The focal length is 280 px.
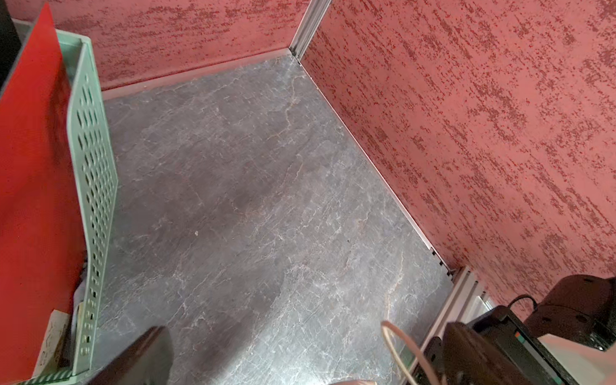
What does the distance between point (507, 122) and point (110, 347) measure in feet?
2.454

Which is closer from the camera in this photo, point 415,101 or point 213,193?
point 213,193

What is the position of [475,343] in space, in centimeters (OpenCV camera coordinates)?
(4.8, 4.1, 8.4)

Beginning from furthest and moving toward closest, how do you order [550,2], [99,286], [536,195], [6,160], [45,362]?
[536,195]
[550,2]
[99,286]
[45,362]
[6,160]

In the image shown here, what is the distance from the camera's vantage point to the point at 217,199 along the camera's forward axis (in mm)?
527

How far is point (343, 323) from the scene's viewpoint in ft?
1.804

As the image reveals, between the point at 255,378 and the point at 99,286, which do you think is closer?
the point at 99,286

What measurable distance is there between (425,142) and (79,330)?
697mm

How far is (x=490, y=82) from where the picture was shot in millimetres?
542

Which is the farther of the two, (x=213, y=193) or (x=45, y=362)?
(x=213, y=193)

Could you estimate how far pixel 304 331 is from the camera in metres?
0.511

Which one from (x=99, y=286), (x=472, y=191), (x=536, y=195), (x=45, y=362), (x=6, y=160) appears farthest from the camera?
(x=472, y=191)

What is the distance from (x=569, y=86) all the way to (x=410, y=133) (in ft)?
0.982

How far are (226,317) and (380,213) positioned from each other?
41.2 centimetres

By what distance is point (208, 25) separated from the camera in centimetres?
55.1

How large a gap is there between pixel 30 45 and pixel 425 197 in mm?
763

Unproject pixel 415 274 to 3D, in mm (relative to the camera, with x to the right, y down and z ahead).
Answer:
(252, 179, 677)

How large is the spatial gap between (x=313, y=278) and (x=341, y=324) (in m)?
0.094

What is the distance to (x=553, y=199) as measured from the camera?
1.832 feet

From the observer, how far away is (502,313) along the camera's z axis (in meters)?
0.187

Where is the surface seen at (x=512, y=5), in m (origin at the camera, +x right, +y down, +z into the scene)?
(0.348, -0.300, 0.471)

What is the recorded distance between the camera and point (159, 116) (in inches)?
20.94

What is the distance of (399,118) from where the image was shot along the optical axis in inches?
27.80
